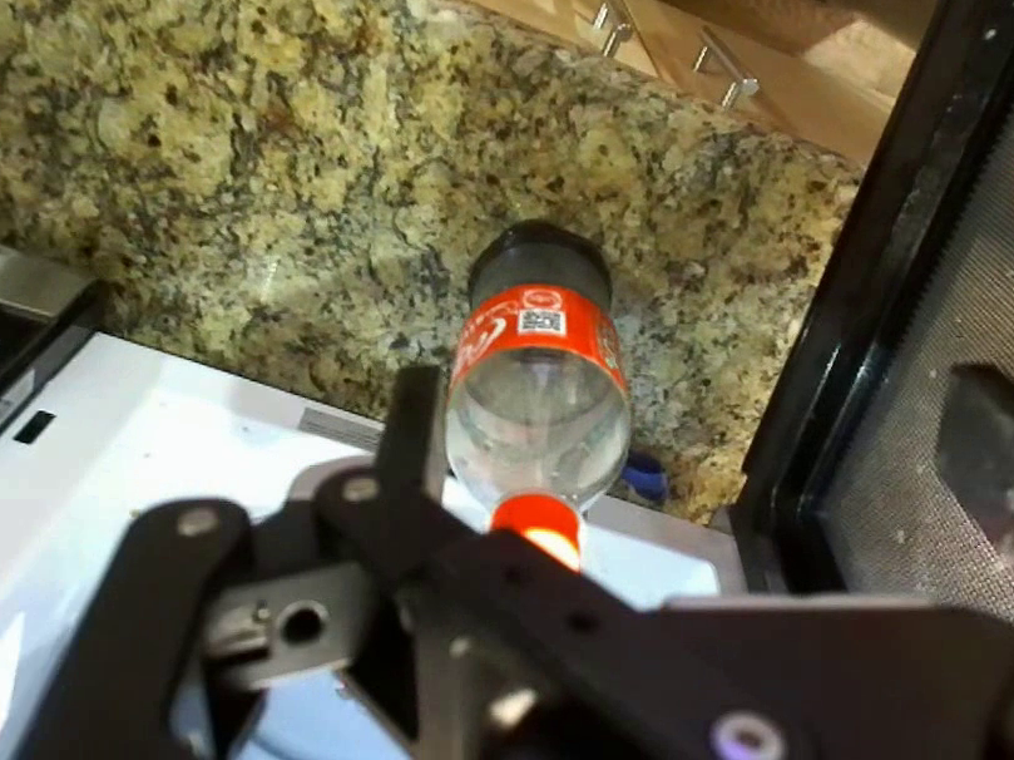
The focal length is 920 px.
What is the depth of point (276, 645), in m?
0.11
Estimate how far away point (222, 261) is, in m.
0.49
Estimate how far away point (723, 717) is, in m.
0.07
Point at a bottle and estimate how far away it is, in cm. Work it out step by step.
Location: (539, 398)
Endpoints: (454, 358), (624, 375)
Size in the image = √((624 - 454)² + (375 - 358)²) = 171 px
True size ≈ 6.6 cm
Distance from the camera = focal length · true size / size in the image = 920 · 6.6 / 171 = 35.5 cm
